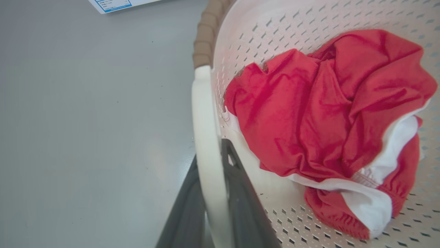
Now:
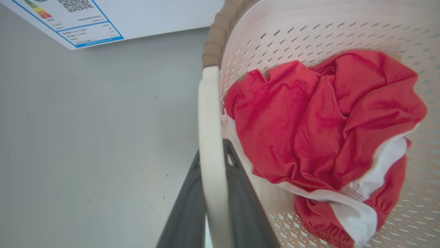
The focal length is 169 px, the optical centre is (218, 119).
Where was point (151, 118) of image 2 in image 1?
[154, 55]
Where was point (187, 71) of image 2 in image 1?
[174, 27]
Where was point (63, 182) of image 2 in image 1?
[103, 95]
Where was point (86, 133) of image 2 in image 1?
[117, 65]
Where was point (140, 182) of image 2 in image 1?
[150, 92]
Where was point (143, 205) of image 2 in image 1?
[152, 104]
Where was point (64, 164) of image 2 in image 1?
[104, 84]
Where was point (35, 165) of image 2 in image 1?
[85, 86]
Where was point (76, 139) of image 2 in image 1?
[111, 69]
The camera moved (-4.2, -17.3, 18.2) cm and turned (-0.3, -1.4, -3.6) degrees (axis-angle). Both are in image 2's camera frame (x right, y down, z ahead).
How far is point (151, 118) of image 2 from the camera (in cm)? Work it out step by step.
In image 1: (154, 55)
Lens distortion: small
Corrected for the turn = (154, 55) rotated by (0.3, 1.4, 3.6) degrees = (163, 51)
Shift in y = 51 - 118 = -67 px
Pixels from centre = 51 - 119 = -68 px
Depth = (focal length * move down - pixels from centre * move ahead) / shift = (169 * (-17.3) - (-68) * 18.2) / (-67) = (-2923.7 - (-1237.6)) / (-67) = -1686.1 / (-67) = 25.2 cm
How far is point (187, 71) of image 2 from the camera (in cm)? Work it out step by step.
In image 1: (174, 27)
Lens distortion: small
Corrected for the turn = (174, 27) rotated by (0.3, 1.4, 3.6) degrees = (184, 24)
Shift in y = 24 - 71 = -47 px
Pixels from centre = 24 - 119 = -95 px
Depth = (focal length * move down - pixels from centre * move ahead) / shift = (169 * (-17.3) - (-95) * 18.2) / (-47) = (-2923.7 - (-1729)) / (-47) = -1194.7 / (-47) = 25.4 cm
